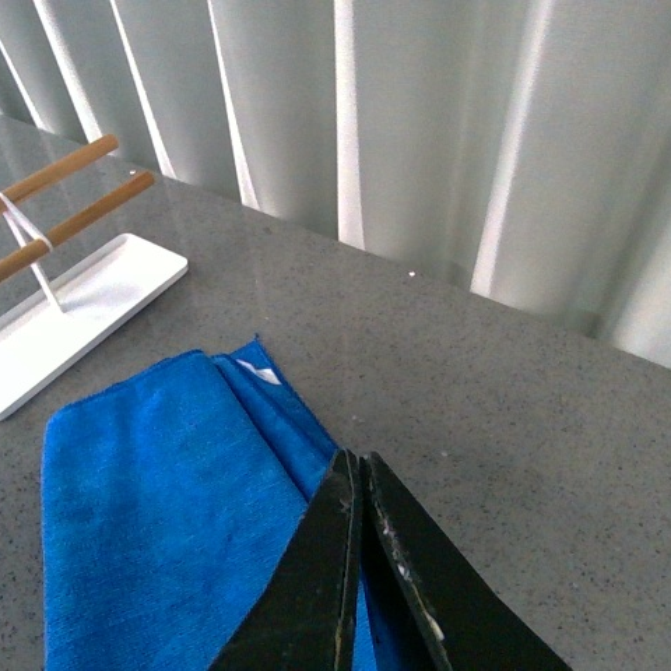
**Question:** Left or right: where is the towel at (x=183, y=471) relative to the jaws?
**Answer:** Left

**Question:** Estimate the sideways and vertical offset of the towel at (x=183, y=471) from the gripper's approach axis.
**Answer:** Left by 95 mm / down by 227 mm

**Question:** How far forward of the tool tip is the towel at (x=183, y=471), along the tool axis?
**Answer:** 240 mm

